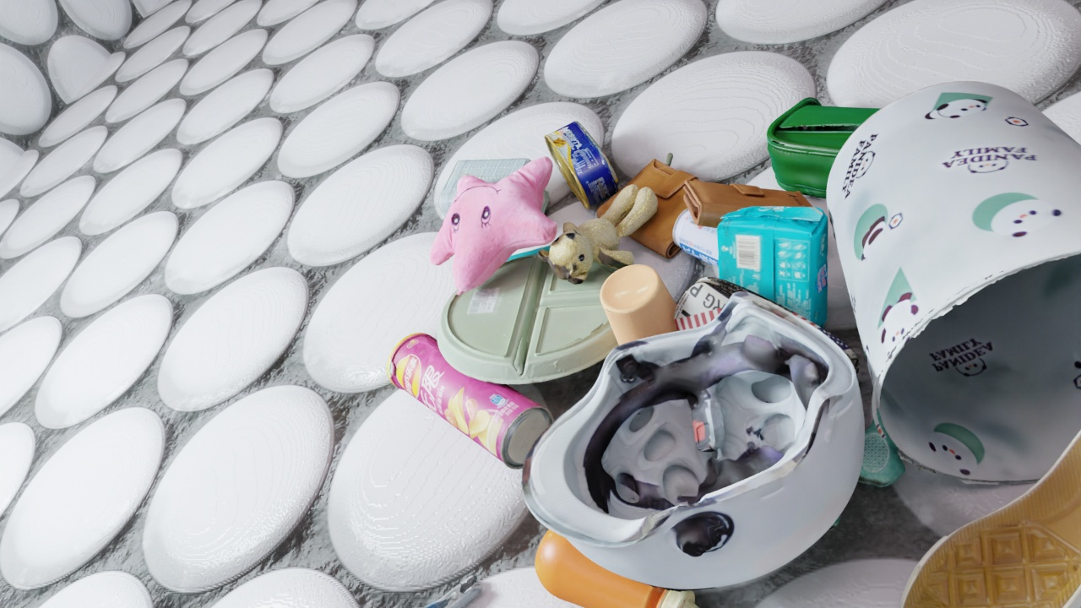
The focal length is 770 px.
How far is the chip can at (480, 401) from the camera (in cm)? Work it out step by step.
Opposite edges: (395, 347), (538, 442)
Actual size across the line of sight ≈ 18.4 cm
Apparent size = √((538 - 395)² + (442 - 347)²) = 172 px
Distance = focal length · actual size / apparent size = 770 · 18.4 / 172 = 82.4 cm
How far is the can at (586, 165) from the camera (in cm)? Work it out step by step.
Opposite edges: (562, 126), (605, 201)
Actual size across the line of sight ≈ 11.2 cm
Apparent size = √((605 - 562)² + (201 - 126)²) = 86 px
Distance = focal length · actual size / apparent size = 770 · 11.2 / 86 = 100.3 cm
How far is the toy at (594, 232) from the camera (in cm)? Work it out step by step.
Opposite edges: (549, 265), (657, 199)
Actual size across the line of sight ≈ 14.4 cm
Apparent size = √((657 - 549)² + (265 - 199)²) = 127 px
Distance = focal length · actual size / apparent size = 770 · 14.4 / 127 = 87.3 cm
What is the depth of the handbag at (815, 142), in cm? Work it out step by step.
Opposite edges: (780, 186), (877, 110)
Actual size across the line of sight ≈ 13.6 cm
Apparent size = √((877 - 780)² + (186 - 110)²) = 123 px
Distance = focal length · actual size / apparent size = 770 · 13.6 / 123 = 85.1 cm
